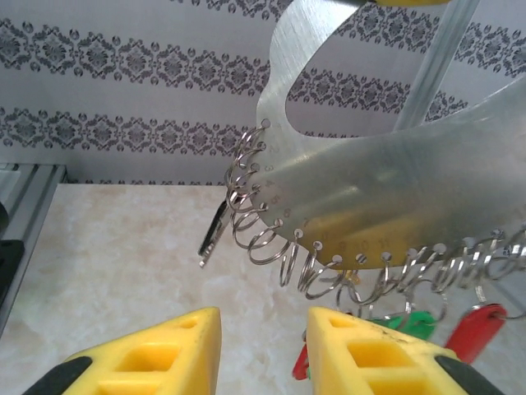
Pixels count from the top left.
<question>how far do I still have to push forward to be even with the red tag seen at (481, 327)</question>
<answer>about 1.8 centimeters</answer>
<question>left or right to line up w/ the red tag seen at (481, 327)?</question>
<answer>right</answer>
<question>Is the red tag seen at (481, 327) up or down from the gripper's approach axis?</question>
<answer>down</answer>
